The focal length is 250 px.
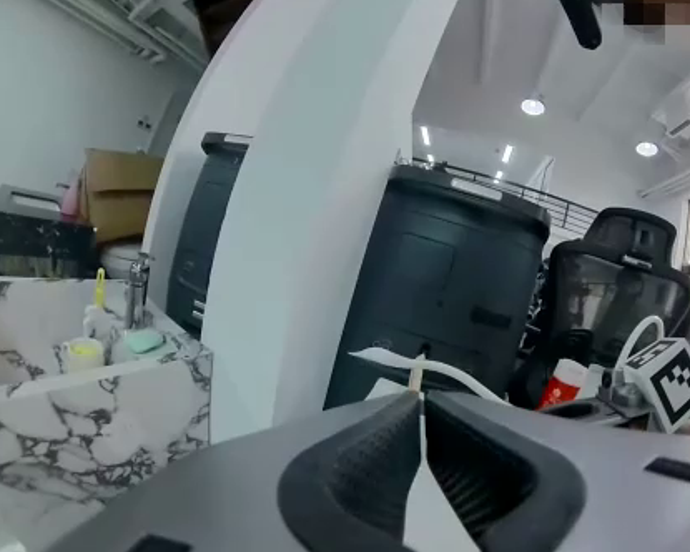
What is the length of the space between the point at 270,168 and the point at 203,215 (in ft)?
1.925

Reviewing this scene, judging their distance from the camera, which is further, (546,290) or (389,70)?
(546,290)

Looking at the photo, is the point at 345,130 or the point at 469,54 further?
the point at 469,54

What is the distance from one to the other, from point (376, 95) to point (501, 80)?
632.3 cm

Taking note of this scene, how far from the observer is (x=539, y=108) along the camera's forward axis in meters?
3.642

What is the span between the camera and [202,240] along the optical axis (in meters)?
0.889

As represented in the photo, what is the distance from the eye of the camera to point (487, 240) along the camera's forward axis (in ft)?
1.840

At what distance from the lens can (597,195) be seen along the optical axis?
3.620m

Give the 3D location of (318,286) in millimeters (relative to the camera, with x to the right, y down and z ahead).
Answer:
(-49, 20, 469)

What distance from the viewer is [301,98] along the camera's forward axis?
16.61 inches

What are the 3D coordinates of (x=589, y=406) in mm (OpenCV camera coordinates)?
(240, 142, 161)

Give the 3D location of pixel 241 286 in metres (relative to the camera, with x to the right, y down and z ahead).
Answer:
(-0.186, 0.019, 0.460)

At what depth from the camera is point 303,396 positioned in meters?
0.531

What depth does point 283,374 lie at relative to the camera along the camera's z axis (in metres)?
0.440

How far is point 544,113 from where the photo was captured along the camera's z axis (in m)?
3.846

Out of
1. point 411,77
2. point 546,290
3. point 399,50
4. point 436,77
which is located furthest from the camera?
point 436,77

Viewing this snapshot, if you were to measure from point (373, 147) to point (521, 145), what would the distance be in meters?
6.173

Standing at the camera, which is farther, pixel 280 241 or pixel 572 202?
pixel 572 202

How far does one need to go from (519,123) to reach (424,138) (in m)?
2.331

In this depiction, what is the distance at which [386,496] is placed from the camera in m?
0.078

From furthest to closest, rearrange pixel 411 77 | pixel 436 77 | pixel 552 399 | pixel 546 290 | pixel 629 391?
pixel 436 77 > pixel 546 290 > pixel 411 77 > pixel 552 399 > pixel 629 391

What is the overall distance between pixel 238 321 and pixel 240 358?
6.8cm

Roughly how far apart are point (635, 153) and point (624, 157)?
0.334m
